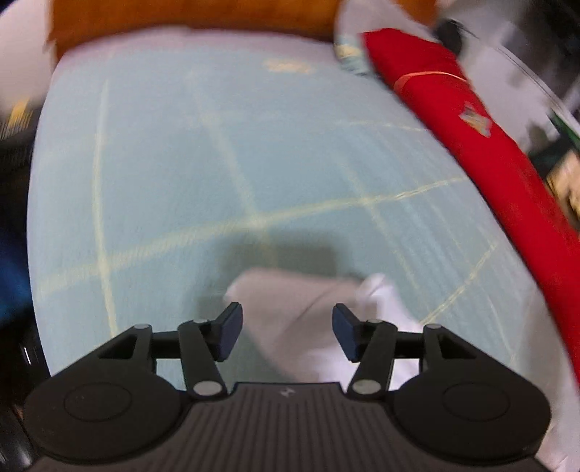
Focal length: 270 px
| depth of the surface at (204, 116) (cm) | 29.3 |
| the surface at (225, 106) depth (cm) | 31.6 |
| farther from viewpoint the surface at (455, 350) vs the surface at (106, 194) | surface at (106, 194) |
